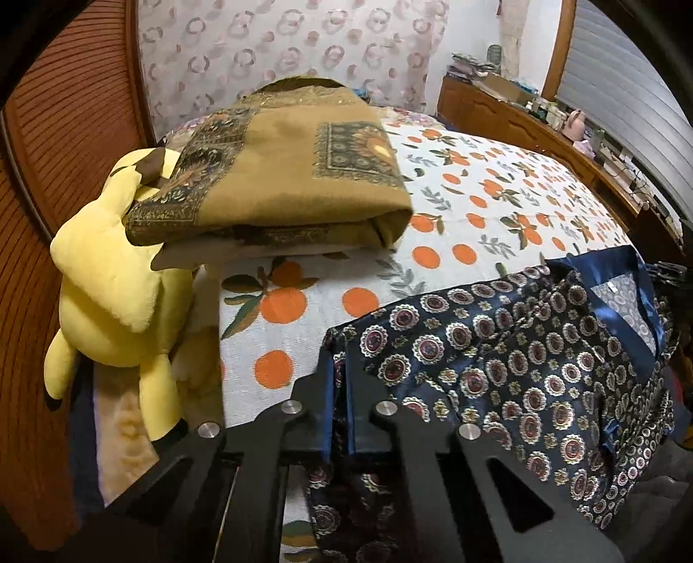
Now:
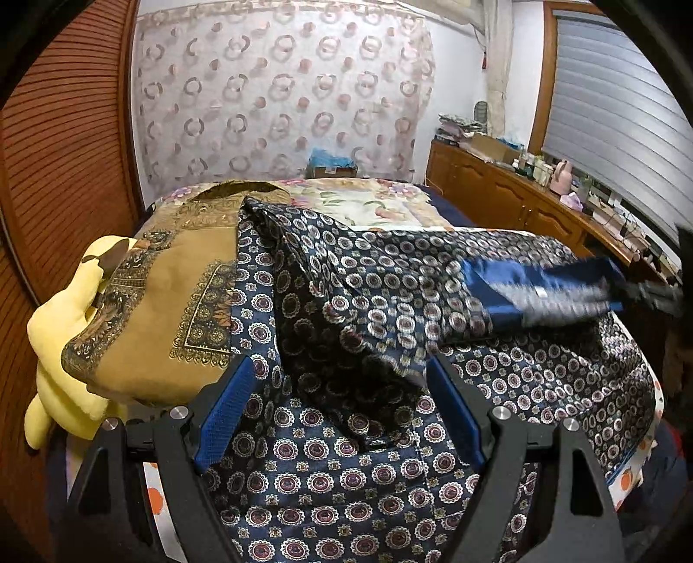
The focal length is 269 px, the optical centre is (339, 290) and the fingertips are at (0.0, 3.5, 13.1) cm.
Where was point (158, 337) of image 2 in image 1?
[286, 167]
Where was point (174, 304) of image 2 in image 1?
[295, 144]
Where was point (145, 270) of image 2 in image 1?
[241, 126]
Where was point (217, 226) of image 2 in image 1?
[299, 105]
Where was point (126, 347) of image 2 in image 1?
[242, 179]
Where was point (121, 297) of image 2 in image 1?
[216, 150]
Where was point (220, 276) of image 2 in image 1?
[338, 126]
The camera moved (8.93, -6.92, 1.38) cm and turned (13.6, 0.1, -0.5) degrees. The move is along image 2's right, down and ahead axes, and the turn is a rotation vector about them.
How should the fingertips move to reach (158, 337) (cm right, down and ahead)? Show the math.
Match in image 1: (286, 167)
Lens distortion: too large to triangulate
Depth ≈ 14.6 cm
Right of the camera ≈ -12.0 cm
Down from the camera ≈ 3.1 cm
From the fingertips = (right, down, depth) - fingertips = (-12.0, 3.1, 14.6) - (0.0, 3.5, 13.1) = (-12.0, -0.4, 1.5) cm
Is that point where the fingertips would close? no
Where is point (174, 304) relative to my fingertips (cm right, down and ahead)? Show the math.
Match in image 1: (295, 144)
Lens distortion: too large to triangulate
Depth ≈ 16.7 cm
Right of the camera ≈ -11.9 cm
Down from the camera ≈ 1.0 cm
From the fingertips = (right, down, depth) - fingertips = (-11.9, 1.0, 16.7) - (0.0, 3.5, 13.1) = (-11.9, -2.5, 3.6) cm
Is that point where the fingertips would close? no
